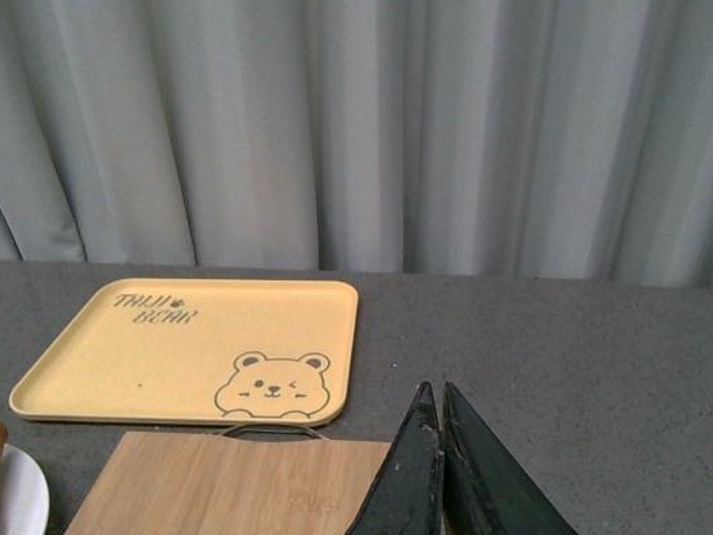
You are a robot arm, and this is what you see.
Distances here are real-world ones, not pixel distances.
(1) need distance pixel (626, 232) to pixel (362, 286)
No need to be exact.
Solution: 35 cm.
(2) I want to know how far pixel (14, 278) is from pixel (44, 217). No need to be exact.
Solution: 9 cm.
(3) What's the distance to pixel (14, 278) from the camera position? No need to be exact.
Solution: 71 cm.
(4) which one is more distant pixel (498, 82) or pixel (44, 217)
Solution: Pixel (44, 217).
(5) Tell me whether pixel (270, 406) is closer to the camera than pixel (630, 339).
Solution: Yes.
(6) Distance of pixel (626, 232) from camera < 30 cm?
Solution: No.
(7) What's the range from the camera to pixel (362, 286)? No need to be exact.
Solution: 68 cm.
